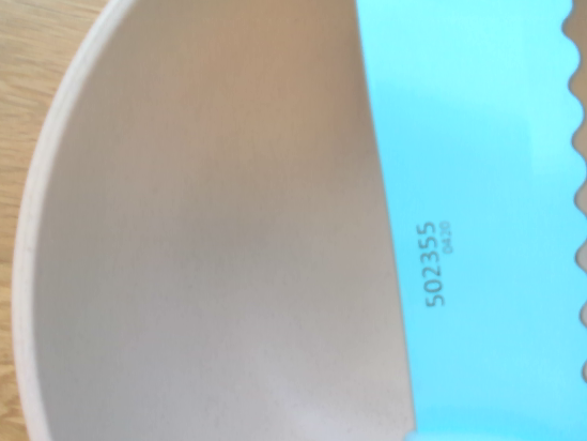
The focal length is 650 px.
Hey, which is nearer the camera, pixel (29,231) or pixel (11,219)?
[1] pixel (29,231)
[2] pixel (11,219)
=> 1
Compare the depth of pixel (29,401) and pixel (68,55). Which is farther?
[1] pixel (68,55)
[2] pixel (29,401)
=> 1
